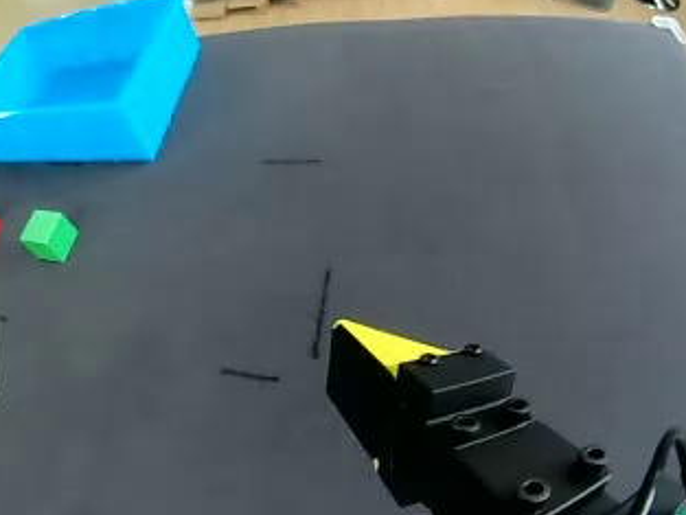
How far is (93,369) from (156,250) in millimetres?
100

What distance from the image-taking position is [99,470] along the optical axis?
24.0 centimetres

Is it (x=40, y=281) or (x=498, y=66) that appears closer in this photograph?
(x=40, y=281)

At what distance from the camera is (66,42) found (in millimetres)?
413

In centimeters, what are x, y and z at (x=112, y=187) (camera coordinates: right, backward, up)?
(-19.4, -35.5, 5.7)

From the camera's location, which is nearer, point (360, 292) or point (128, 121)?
point (360, 292)

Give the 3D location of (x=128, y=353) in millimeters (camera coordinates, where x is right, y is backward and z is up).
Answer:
(-136, -281, -68)

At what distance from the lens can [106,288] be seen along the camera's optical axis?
0.306 meters

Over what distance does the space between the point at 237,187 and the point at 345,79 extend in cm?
13.9

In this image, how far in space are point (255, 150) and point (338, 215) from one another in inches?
3.75

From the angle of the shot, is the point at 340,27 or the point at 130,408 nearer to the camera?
the point at 130,408

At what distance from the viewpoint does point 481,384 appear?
0.083 m

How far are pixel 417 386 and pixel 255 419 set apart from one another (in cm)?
19.7

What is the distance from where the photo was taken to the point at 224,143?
36.6cm

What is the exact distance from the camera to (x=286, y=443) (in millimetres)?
249

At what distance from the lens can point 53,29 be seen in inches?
15.60

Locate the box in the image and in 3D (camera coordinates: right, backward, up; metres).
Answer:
(62,134), at (-0.237, -0.334, 0.103)

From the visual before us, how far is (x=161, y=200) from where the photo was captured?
34.4 centimetres
